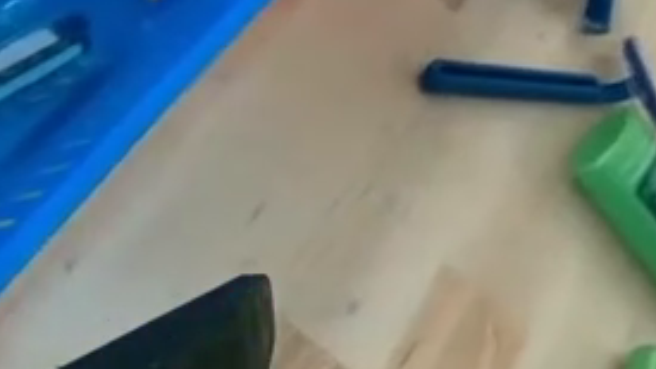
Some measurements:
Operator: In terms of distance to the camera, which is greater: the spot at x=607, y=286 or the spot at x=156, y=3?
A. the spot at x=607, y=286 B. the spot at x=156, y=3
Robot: A
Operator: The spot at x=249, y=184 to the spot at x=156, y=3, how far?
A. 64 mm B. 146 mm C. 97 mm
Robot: A
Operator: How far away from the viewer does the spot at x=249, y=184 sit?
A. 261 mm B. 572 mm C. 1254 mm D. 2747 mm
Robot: A
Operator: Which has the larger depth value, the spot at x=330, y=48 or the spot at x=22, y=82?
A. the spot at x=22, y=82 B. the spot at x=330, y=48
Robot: B
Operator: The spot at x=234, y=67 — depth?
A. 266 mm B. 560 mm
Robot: A
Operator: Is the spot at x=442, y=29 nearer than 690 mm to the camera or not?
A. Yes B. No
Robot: A
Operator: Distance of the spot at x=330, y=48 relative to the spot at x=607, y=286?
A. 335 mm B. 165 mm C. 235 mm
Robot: B
